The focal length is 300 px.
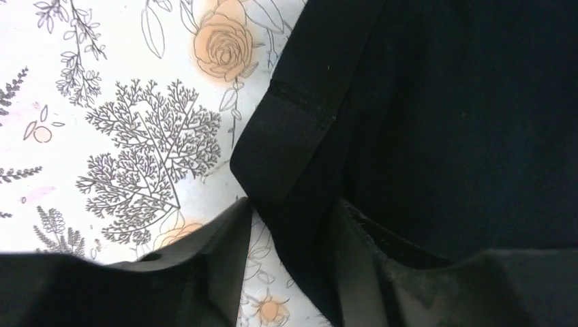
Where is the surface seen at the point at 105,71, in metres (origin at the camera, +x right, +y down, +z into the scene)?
(-0.082, -0.042, 0.128)

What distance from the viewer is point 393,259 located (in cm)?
7.1

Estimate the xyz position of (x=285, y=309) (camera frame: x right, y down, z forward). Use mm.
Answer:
(-4, 83, 170)

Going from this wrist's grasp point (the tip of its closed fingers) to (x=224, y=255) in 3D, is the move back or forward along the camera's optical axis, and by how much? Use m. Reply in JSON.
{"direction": "back", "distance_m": 0.056}

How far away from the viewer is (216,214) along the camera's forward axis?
15.1 cm

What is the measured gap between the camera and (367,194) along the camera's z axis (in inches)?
6.08

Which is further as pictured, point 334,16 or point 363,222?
point 334,16

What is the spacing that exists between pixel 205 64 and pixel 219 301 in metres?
0.100

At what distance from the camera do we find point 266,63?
0.448 feet

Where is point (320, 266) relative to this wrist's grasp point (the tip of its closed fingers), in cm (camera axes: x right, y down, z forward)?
(1.6, 3.6, 1.1)

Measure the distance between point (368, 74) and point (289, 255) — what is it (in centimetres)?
9.8

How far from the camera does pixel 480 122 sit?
15.2 cm

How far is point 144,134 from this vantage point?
13.7 centimetres

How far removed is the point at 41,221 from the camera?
140mm

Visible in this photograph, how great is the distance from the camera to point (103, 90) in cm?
13.0

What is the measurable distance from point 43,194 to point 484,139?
8.72 inches

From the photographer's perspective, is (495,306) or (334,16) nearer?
(495,306)

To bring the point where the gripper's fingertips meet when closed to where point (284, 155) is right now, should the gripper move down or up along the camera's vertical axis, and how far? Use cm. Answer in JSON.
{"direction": "up", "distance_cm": 2.4}

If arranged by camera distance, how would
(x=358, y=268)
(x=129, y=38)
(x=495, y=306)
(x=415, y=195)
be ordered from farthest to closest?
1. (x=415, y=195)
2. (x=129, y=38)
3. (x=358, y=268)
4. (x=495, y=306)

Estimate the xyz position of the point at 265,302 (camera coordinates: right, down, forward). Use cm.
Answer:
(-1.5, 7.7, 16.7)

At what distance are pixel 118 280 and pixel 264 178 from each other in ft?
0.325

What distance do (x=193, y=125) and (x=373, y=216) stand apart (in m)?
0.103

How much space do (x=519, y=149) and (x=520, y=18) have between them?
0.067 metres

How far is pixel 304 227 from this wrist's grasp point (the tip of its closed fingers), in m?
0.014

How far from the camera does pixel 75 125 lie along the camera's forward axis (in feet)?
0.433

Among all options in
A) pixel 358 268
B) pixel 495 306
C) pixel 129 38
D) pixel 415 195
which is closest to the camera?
pixel 495 306
